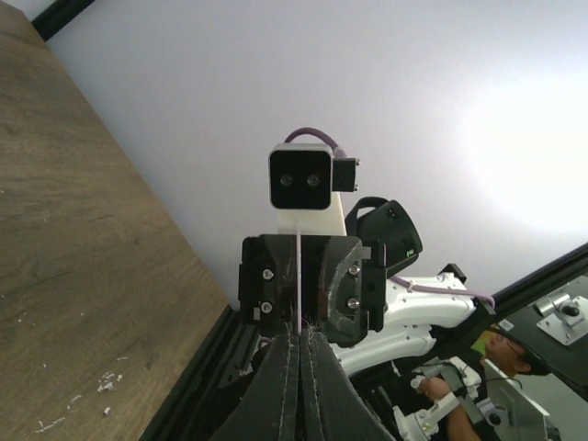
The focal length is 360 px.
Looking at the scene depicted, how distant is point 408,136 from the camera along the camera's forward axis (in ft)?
2.433

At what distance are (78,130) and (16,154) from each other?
17.8 centimetres

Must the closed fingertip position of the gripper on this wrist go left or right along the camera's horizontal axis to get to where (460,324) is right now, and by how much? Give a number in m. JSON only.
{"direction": "right", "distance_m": 0.231}

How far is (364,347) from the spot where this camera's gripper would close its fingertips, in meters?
0.435

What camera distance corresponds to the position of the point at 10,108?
50.2 cm

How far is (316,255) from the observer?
23.8cm

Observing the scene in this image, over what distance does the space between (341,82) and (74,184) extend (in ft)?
1.712

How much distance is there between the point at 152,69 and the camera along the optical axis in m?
0.757

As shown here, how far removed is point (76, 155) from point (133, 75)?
276mm

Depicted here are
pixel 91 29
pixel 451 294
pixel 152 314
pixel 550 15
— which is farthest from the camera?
pixel 91 29

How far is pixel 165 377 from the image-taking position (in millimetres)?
469

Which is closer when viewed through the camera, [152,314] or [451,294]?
[451,294]

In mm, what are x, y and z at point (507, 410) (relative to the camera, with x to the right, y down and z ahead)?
(486, 432, 824)

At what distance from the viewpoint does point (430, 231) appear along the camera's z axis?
0.771 meters

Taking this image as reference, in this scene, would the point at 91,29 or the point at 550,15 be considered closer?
the point at 550,15

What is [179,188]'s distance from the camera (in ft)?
2.580

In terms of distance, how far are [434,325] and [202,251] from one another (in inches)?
19.88

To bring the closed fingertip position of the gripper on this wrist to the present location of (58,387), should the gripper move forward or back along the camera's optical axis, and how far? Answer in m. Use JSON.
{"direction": "forward", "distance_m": 0.241}

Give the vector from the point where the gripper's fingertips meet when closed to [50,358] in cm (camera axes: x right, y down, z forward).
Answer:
(-24.0, 9.6, 25.0)

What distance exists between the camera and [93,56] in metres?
0.760

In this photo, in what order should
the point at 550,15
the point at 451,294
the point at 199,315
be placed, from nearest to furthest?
the point at 451,294, the point at 199,315, the point at 550,15

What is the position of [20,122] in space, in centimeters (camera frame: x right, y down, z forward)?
(-39.4, -14.3, 50.5)

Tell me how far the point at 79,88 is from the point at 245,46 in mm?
373

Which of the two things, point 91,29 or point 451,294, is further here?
point 91,29

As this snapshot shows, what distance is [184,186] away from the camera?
2.576ft

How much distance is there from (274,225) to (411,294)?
40.6 cm

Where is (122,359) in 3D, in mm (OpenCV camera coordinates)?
(-207, 161, 422)
